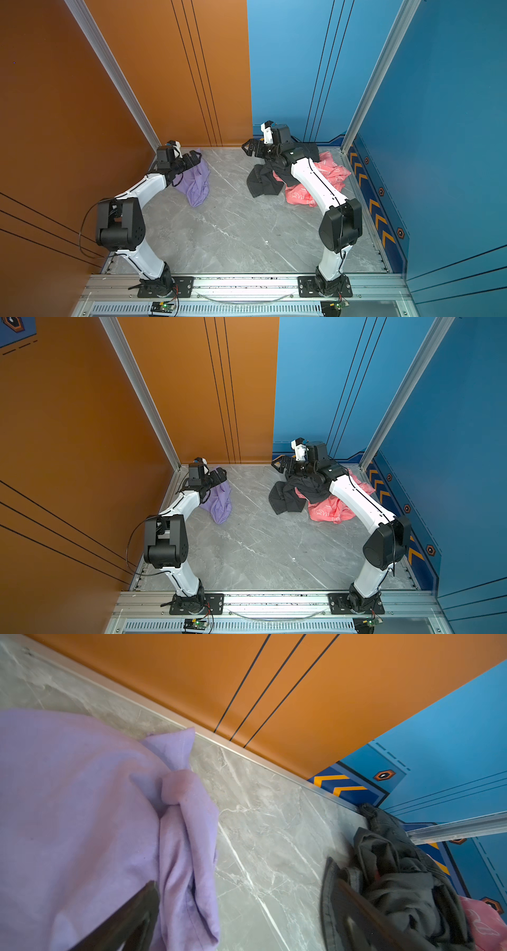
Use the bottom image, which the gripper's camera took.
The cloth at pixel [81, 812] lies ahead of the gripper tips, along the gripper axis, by 85 mm.
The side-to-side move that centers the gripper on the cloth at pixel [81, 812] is 158 mm to the left.
